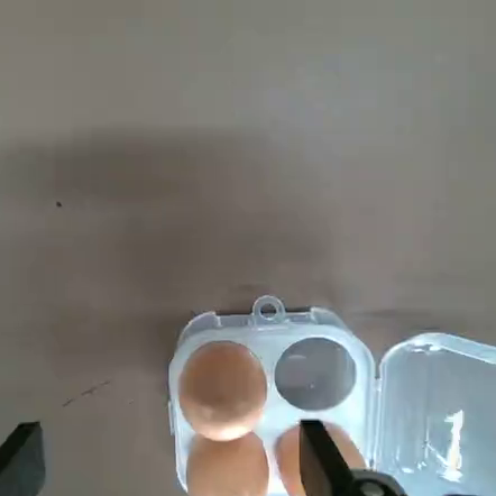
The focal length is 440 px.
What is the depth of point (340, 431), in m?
0.22
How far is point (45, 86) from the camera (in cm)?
21.2
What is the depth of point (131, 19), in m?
0.20
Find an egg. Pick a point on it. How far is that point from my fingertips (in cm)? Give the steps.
Where the fingertips would meet: pixel (175, 423), depth ≈ 15.6 cm
Egg: pixel (228, 471), depth ≈ 21.5 cm
Ahead = object depth − fingertip depth = 21.5 − 15.6 = 5.9 cm
Right of the fingertips ≈ 2.3 cm
Down from the fingertips ≈ 4.5 cm
Straight-line distance = √(ahead² + right² + down²) = √(5.9² + 2.3² + 4.5²) = 7.8 cm
